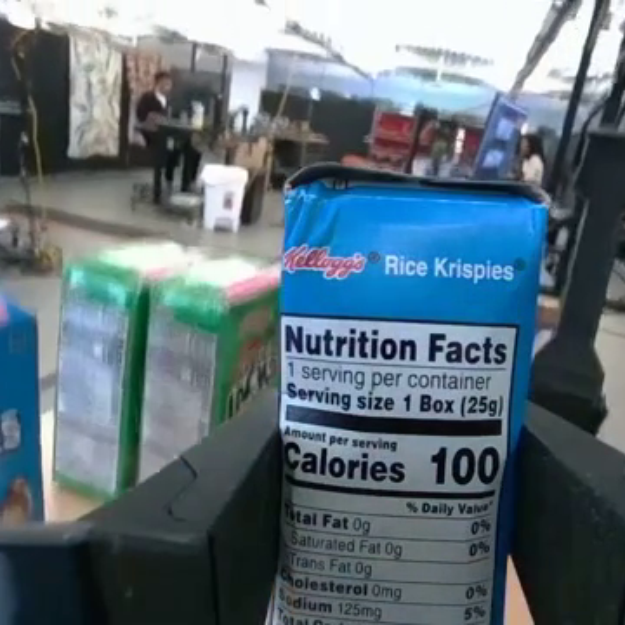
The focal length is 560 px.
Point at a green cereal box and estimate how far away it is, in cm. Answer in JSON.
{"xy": [110, 283], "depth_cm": 25.3}
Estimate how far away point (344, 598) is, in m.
0.087
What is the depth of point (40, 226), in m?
4.674
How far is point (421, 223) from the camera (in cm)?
8.1
